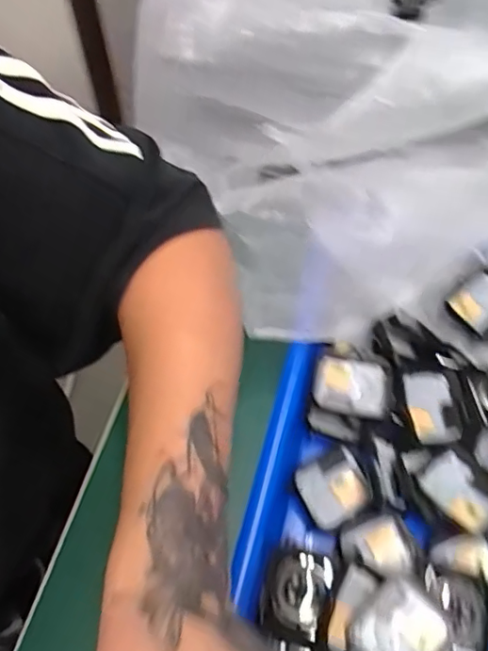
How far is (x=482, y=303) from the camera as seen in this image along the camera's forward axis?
32.0 centimetres

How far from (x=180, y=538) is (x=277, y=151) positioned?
0.275 m

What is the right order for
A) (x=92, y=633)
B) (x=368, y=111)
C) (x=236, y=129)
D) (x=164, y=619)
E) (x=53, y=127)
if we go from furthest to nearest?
(x=236, y=129)
(x=368, y=111)
(x=92, y=633)
(x=53, y=127)
(x=164, y=619)

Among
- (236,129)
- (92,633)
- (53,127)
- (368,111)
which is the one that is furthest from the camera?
(236,129)

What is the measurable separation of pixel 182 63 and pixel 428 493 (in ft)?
0.962

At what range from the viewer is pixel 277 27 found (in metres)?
0.339

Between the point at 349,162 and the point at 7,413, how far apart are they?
0.258 meters

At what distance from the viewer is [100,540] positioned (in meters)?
0.318

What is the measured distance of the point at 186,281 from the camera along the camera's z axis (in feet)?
0.911

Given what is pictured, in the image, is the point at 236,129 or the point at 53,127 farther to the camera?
the point at 236,129

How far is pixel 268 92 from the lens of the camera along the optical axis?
0.361 meters

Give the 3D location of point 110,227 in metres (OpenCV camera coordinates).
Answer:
(-0.068, -0.050, 0.280)

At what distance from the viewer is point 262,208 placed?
372 mm

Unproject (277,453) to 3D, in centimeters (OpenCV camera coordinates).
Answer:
(1.8, 7.0, 30.1)

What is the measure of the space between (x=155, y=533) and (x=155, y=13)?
1.014 feet

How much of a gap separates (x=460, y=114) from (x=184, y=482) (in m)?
0.268

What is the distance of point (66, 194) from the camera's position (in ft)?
0.894

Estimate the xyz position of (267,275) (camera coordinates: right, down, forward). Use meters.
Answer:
(0.015, -0.033, 0.369)

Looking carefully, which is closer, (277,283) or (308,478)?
(308,478)

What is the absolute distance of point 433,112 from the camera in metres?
0.334

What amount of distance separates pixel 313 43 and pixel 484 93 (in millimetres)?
104

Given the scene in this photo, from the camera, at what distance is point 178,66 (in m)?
0.353

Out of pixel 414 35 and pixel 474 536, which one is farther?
pixel 414 35
